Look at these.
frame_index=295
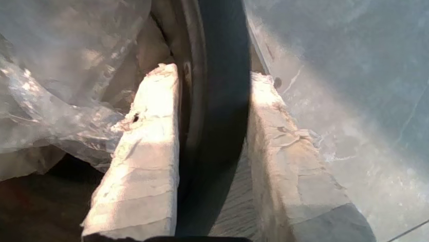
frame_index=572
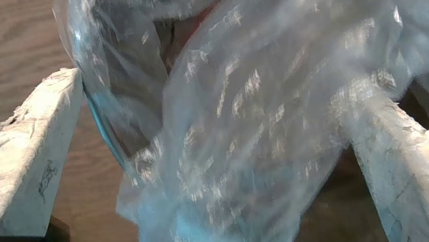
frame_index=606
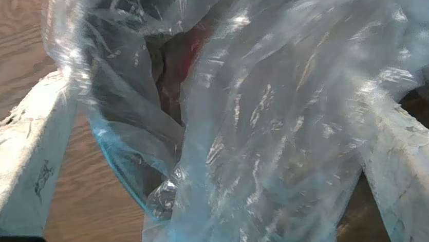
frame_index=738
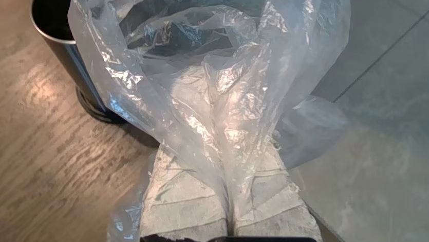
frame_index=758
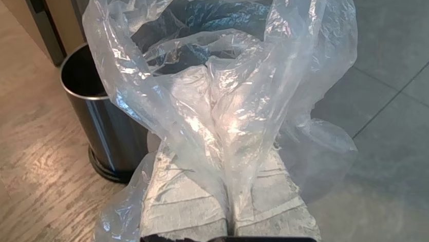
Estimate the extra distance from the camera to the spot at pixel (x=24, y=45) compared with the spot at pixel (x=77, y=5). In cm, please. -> Approximately 47.5 centimetres
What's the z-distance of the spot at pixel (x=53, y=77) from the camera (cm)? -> Approximately 110.1 centimetres
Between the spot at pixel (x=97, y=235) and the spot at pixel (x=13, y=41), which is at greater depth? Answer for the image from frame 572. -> The spot at pixel (x=97, y=235)
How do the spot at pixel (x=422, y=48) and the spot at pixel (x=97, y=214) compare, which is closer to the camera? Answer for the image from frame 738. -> The spot at pixel (x=97, y=214)
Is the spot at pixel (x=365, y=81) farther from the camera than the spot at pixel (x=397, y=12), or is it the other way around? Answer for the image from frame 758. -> The spot at pixel (x=397, y=12)
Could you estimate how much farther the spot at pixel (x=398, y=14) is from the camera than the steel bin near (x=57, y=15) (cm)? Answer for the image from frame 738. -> Approximately 32.6 centimetres
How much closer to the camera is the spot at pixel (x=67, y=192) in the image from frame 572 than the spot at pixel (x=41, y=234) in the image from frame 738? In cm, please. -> 19.9 centimetres
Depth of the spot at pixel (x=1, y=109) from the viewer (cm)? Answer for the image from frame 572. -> Approximately 44.8 centimetres
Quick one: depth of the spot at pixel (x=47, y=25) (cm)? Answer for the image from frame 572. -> Approximately 41.4 centimetres
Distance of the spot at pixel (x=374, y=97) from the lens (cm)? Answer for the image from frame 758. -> Approximately 105.1 centimetres
